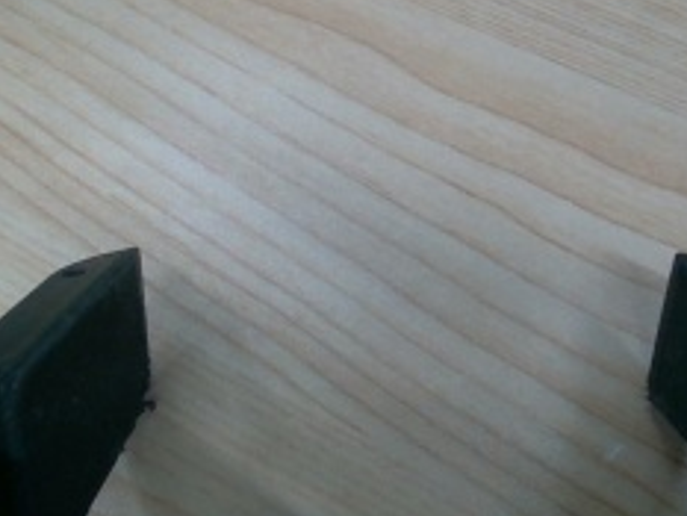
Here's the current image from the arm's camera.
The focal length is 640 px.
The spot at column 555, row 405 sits 0.101m from the camera.
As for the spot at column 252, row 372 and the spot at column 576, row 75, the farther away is the spot at column 576, row 75.
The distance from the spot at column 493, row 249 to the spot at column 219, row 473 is 0.059m.
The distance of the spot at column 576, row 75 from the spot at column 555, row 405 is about 0.071m.
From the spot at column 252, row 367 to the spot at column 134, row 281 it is 0.026m.
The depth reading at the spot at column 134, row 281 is 0.087m.
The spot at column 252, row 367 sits 0.104m from the camera.
